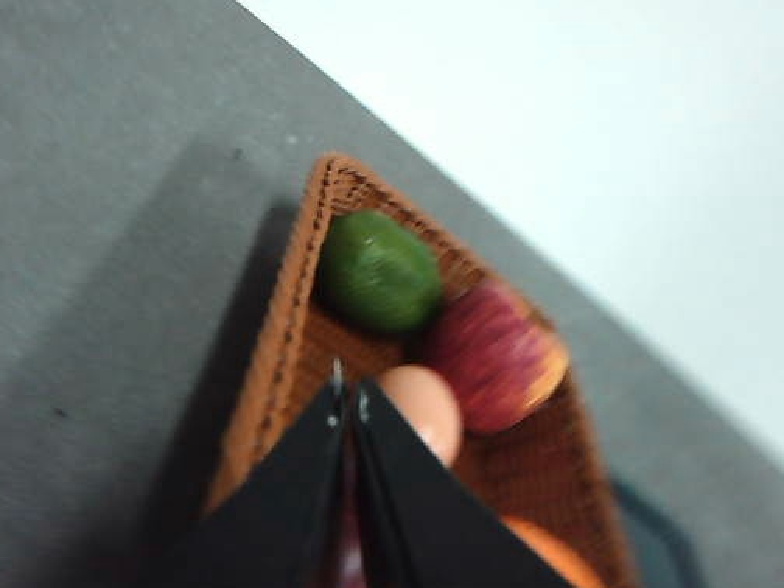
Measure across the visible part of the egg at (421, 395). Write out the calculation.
Physical size ≈ 4.4 cm
Endpoints: (399, 366), (459, 443)
Size in pixels = √((459 − 399)² + (443 − 366)²) = 98 px
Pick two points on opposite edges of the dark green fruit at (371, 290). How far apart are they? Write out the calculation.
Physical size ≈ 5.7 cm
Endpoints: (355, 324), (402, 229)
Size in pixels = √((402 − 355)² + (324 − 229)²) = 106 px
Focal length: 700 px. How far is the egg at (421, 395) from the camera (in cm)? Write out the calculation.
Distance from the camera = focal length × physical size ÷ size in pixels = 700 × 4.4 ÷ 98 = 31.4 cm
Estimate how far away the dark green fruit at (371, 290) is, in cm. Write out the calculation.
Distance from the camera = focal length × physical size ÷ size in pixels = 700 × 5.7 ÷ 106 = 37.6 cm
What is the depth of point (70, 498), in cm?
22.8
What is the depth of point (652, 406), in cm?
69.9
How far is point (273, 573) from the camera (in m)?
0.072
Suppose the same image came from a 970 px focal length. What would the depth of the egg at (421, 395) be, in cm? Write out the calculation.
Distance from the camera = focal length × physical size ÷ size in pixels = 970 × 4.4 ÷ 98 = 43.6 cm
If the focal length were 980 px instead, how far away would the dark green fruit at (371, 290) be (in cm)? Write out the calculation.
Distance from the camera = focal length × physical size ÷ size in pixels = 980 × 5.7 ÷ 106 = 52.7 cm
